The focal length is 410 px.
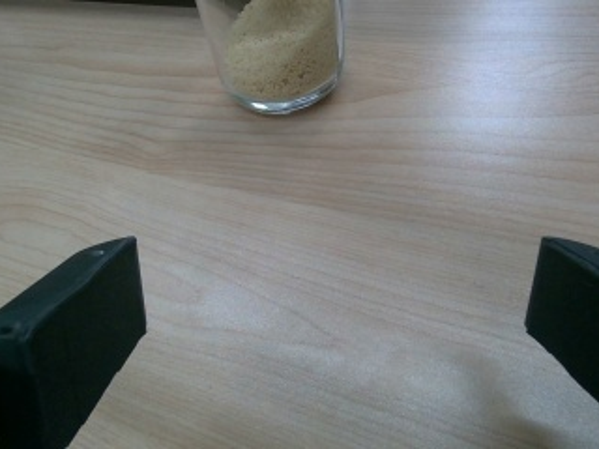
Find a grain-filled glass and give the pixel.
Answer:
(279, 51)

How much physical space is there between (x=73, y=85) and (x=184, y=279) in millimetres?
163

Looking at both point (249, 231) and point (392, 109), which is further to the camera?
point (392, 109)

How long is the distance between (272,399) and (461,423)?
0.168 feet

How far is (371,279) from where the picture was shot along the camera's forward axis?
0.135m

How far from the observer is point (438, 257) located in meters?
0.136

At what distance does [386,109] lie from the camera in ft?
0.608

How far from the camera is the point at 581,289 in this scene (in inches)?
2.95

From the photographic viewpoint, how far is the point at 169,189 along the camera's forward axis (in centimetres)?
17.2

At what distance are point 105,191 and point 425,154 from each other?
137 mm

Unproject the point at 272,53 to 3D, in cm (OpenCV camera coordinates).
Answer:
(-1.1, -6.9, 16.4)

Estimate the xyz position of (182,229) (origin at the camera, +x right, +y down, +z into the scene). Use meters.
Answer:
(-0.045, 0.002, 0.158)

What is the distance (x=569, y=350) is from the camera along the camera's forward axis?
0.260 feet

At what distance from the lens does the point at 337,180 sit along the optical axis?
0.163m

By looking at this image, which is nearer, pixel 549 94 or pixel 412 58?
pixel 549 94

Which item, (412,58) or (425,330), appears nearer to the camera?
(425,330)

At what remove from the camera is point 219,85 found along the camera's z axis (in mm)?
214

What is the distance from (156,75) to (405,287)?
183 mm
